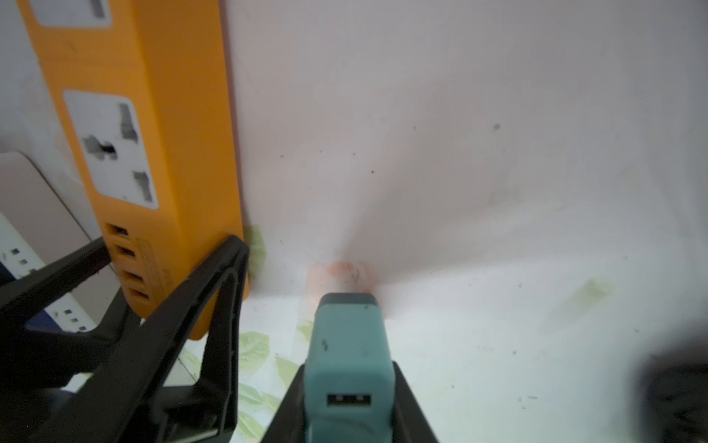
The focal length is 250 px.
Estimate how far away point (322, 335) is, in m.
0.083
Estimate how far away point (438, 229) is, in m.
0.107
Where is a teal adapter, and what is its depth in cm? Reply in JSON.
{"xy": [350, 377], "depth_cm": 7.1}
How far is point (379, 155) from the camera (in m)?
0.100
